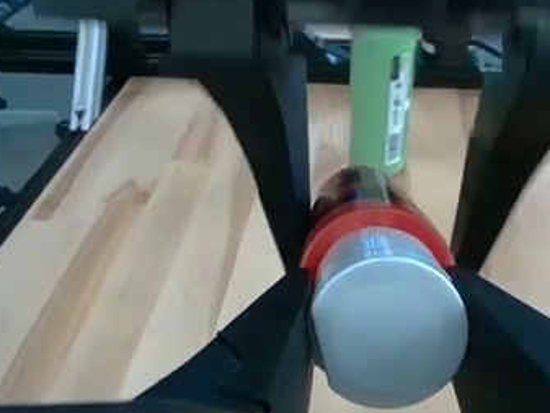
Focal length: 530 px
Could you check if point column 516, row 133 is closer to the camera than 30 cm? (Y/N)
Y.
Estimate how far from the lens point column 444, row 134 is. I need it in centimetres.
Roughly 50.5 cm from the viewpoint.
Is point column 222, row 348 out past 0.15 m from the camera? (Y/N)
N.
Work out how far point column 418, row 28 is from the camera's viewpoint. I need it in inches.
Roughly 5.4 in.
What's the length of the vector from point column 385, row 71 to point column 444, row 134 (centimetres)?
14.4 cm
